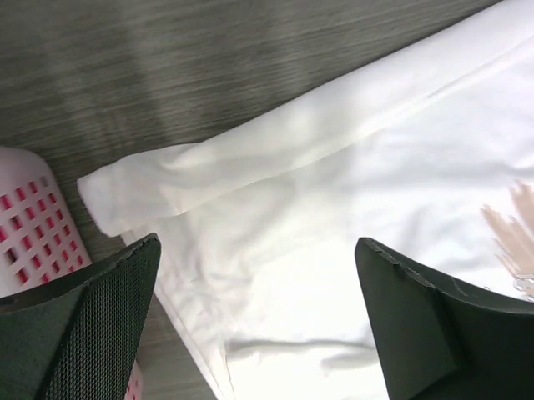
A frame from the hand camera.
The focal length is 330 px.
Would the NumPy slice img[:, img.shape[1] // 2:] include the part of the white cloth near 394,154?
yes
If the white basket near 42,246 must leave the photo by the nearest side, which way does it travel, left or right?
left
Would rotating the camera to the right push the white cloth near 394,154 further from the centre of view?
no
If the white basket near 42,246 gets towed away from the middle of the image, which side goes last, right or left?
right
